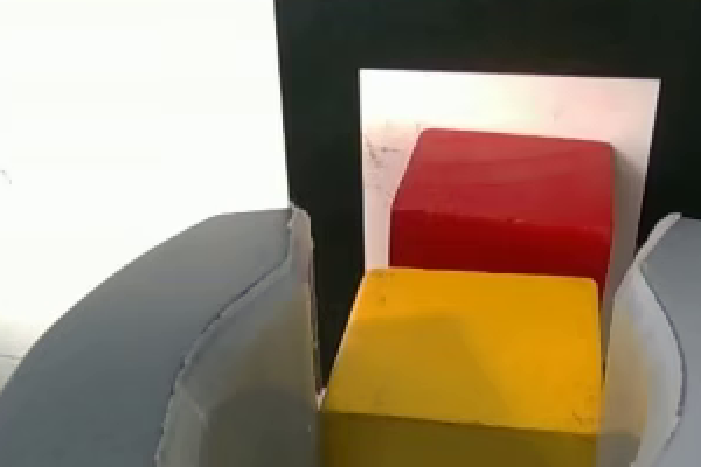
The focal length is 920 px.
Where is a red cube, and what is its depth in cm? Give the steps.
Location: (484, 201)
Endpoints: (397, 190), (610, 220)
Size in pixels = √((610 − 397)² + (220 − 190)²) = 215 px
Real size ≈ 3.9 cm
Depth = focal length × real size / size in pixels = 920 × 3.9 / 215 = 16.7 cm
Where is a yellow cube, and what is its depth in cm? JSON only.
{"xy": [463, 393], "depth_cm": 12.5}
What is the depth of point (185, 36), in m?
0.203
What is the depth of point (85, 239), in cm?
24.2
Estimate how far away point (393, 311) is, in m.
0.143
